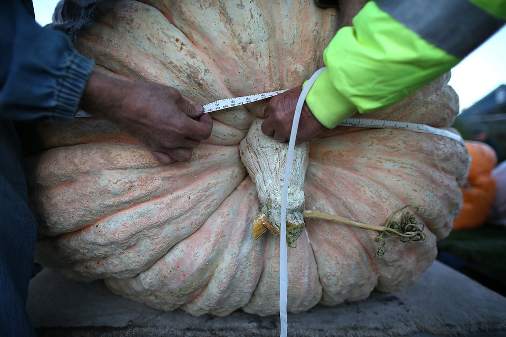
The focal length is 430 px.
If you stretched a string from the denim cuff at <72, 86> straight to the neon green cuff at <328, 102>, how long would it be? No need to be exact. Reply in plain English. In the real scene, the denim cuff at <72, 86> and the neon green cuff at <328, 102> are separated by 410 millimeters, point to point.
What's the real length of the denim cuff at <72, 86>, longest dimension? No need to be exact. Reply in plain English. A ruler laid along the denim cuff at <72, 86> would read about 104 millimeters.
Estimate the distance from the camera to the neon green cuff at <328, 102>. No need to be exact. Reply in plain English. Along the camera's viewing axis, the neon green cuff at <328, 102> is 731 millimeters out.
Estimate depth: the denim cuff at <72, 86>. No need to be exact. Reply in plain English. The denim cuff at <72, 86> appears at a camera distance of 651 millimeters.
